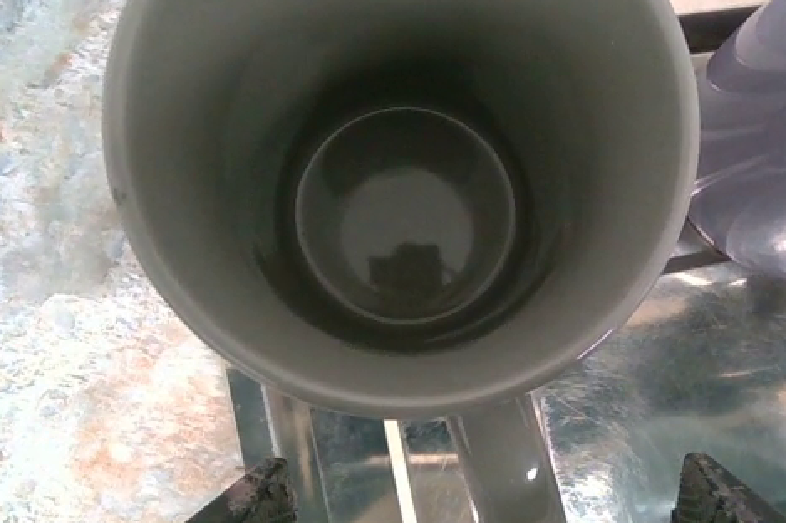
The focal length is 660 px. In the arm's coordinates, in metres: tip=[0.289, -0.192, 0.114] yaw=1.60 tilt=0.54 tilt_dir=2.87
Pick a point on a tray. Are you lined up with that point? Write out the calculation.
Tray: pixel (729, 398)
Spot straight below the gripper: (422, 387)
Error right in the image: about 0.100 m
Error up in the image: about -0.006 m
Image right, in the arm's axes = (cos(yaw), sin(yaw)) = (cos(1.60), sin(1.60)) = (-0.029, 1.000)
Image up, in the arm's axes = (-sin(yaw), cos(yaw)) = (-1.000, -0.029)
Move = error right * image right + error up * image up = 0.100 * (-0.029, 1.000) + (-0.006) * (-1.000, -0.029) = (0.003, 0.100) m
Target = tip + move = (0.289, -0.192) + (0.003, 0.100) = (0.292, -0.092) m
Distance to move = sqrt(0.003^2 + 0.100^2) = 0.100 m
Lined up (within 0.02 m)? 0.100 >= 0.02, so no
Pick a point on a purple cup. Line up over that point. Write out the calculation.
Purple cup: pixel (780, 180)
Spot straight below the gripper: (422, 387)
Error right in the image: about 0.078 m
Error up in the image: about 0.055 m
Image right, in the arm's axes = (cos(yaw), sin(yaw)) = (cos(1.60), sin(1.60)) = (-0.029, 1.000)
Image up, in the arm's axes = (-sin(yaw), cos(yaw)) = (-1.000, -0.029)
Move = error right * image right + error up * image up = 0.078 * (-0.029, 1.000) + 0.055 * (-1.000, -0.029) = (-0.057, 0.076) m
Target = tip + move = (0.289, -0.192) + (-0.057, 0.076) = (0.232, -0.116) m
Distance to move = sqrt((-0.057)^2 + 0.076^2) = 0.095 m
Lined up before the move (within 0.02 m)? 0.095 >= 0.02, so no
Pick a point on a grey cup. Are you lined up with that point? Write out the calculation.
Grey cup: pixel (403, 129)
Spot straight below the gripper: (422, 387)
Error right in the image: about -0.006 m
Error up in the image: about 0.078 m
Image right, in the arm's axes = (cos(yaw), sin(yaw)) = (cos(1.60), sin(1.60)) = (-0.029, 1.000)
Image up, in the arm's axes = (-sin(yaw), cos(yaw)) = (-1.000, -0.029)
Move = error right * image right + error up * image up = -0.006 * (-0.029, 1.000) + 0.078 * (-1.000, -0.029) = (-0.078, -0.008) m
Target = tip + move = (0.289, -0.192) + (-0.078, -0.008) = (0.211, -0.200) m
Distance to move = sqrt((-0.078)^2 + (-0.008)^2) = 0.078 m
Lined up (within 0.02 m)? 0.078 >= 0.02, so no
